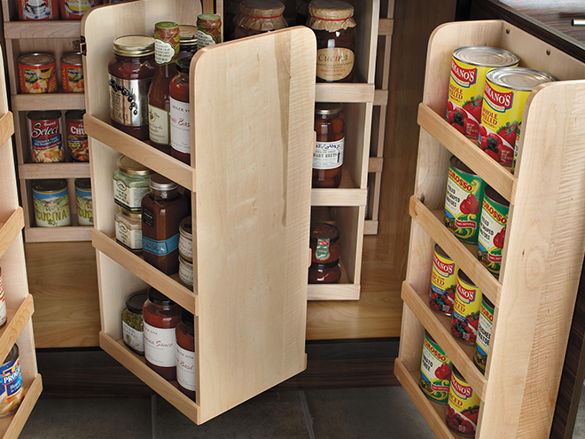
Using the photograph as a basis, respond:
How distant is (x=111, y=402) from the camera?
1945 mm

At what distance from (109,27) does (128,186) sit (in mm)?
304

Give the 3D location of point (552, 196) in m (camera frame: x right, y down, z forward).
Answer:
(0.39, -0.03, 1.28)

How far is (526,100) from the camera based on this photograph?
1.25 m

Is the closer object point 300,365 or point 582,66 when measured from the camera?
point 582,66

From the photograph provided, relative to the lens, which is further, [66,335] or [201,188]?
[66,335]

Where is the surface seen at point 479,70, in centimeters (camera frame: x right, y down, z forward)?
(31, -25, 140)

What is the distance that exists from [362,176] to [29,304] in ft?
2.42

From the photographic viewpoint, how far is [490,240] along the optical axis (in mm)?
1405

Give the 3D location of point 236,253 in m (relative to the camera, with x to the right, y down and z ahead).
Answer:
(-0.11, 0.06, 1.54)

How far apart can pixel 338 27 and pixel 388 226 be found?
61 centimetres

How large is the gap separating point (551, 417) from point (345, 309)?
23.6 inches

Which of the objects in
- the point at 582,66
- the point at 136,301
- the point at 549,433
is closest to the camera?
the point at 582,66

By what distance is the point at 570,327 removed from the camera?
140 centimetres

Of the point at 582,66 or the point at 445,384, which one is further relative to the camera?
the point at 445,384

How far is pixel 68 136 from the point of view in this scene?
1912 mm

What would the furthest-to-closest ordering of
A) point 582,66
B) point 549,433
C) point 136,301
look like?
1. point 136,301
2. point 549,433
3. point 582,66

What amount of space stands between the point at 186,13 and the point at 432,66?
0.50 m

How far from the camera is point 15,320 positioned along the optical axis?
158 cm

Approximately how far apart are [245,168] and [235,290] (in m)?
0.25

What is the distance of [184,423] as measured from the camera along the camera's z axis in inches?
74.3

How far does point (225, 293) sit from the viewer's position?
1.56 m

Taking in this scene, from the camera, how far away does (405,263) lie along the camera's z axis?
2.06 metres
